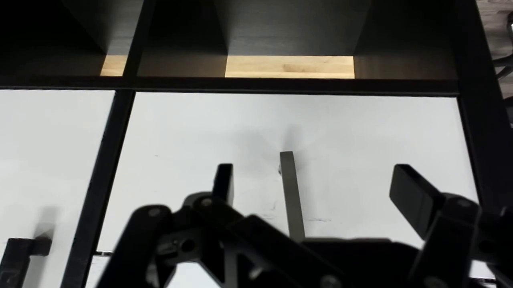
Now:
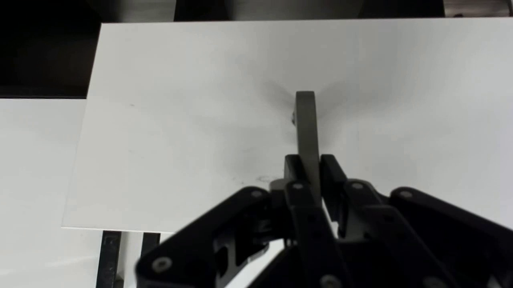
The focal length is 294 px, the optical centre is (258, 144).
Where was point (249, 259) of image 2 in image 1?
on the gripper
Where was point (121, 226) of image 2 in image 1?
out of view
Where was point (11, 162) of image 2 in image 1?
out of view
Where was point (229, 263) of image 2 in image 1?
on the gripper
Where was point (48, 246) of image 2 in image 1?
out of view
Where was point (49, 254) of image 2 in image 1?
out of view
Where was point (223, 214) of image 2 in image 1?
on the gripper
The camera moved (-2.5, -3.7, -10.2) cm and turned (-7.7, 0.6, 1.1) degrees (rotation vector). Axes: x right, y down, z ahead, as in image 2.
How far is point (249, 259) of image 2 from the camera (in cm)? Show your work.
In image 1: it moves with the camera, so can't triangulate
Depth by eye ~ 11.8 cm
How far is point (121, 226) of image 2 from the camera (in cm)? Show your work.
In image 1: out of view, so can't triangulate
Depth by eye ~ 19.6 cm
